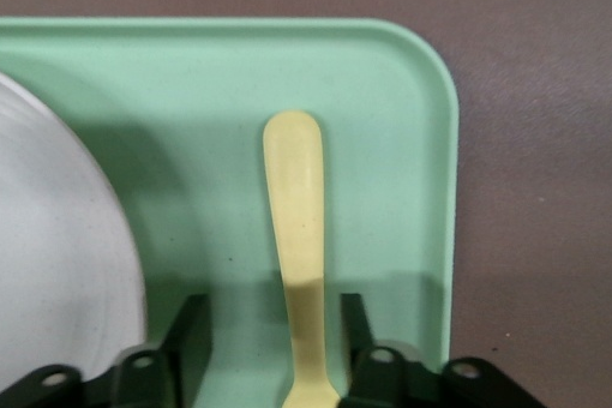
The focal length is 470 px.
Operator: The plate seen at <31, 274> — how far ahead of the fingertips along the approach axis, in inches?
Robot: roughly 0.9 in
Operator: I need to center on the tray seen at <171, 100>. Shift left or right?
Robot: left
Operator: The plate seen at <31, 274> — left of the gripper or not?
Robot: yes
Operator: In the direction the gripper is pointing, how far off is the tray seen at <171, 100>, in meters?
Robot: roughly 0.026 m
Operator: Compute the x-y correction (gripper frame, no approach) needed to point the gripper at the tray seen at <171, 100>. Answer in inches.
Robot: 1.6 in left, 3.0 in up
